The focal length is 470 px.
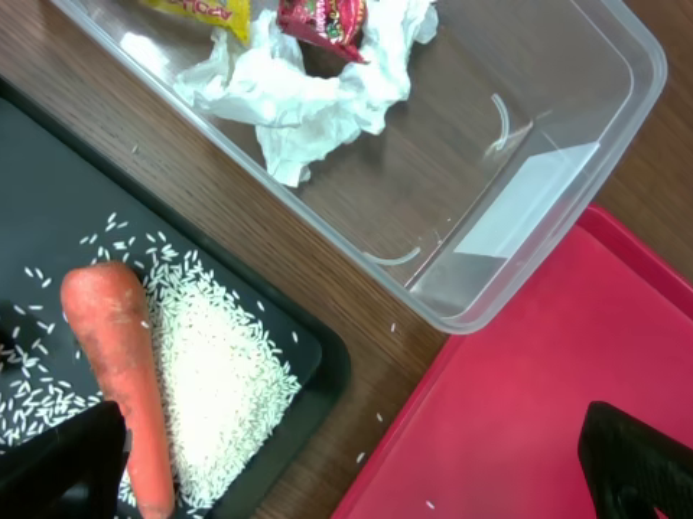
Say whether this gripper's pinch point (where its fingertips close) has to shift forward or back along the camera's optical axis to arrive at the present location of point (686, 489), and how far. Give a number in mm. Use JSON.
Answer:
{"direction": "back", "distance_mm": 30}

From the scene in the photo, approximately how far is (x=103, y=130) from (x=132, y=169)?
0.091 ft

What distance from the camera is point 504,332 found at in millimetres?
321

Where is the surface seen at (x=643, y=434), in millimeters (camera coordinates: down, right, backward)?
(29, 49, -76)

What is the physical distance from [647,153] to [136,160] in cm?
36.1

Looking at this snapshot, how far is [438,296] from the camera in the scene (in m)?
0.26

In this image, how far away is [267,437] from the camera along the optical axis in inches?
11.39

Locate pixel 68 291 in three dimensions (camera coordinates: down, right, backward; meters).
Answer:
(0.016, -0.140, -0.238)

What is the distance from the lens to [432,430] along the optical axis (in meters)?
0.31

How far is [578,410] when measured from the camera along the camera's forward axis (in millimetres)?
330

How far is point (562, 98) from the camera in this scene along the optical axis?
0.30m

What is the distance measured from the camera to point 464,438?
314 mm

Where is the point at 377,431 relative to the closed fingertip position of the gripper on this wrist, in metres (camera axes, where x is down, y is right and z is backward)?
(0.079, 0.019, -0.210)

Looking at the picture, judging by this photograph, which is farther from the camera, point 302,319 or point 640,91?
point 302,319

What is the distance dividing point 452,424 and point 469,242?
0.12 m

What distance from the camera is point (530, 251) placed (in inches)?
8.69

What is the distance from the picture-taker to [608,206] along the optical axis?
341 mm

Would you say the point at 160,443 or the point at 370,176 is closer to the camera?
the point at 160,443

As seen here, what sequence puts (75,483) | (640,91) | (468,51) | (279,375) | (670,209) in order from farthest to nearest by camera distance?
1. (670,209)
2. (468,51)
3. (279,375)
4. (640,91)
5. (75,483)

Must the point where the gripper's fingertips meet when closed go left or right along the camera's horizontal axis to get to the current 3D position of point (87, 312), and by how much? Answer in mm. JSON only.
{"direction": "left", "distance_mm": 131}

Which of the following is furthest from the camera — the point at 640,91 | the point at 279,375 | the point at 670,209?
the point at 670,209

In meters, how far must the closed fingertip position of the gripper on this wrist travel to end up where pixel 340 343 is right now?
0.20

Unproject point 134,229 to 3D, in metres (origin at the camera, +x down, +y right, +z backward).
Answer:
(-0.017, -0.124, -0.279)

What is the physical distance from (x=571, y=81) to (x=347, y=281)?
0.606 feet

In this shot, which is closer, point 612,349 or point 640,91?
point 640,91

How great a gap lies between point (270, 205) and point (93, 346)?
4.97 inches

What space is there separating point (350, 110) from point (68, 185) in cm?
16.9
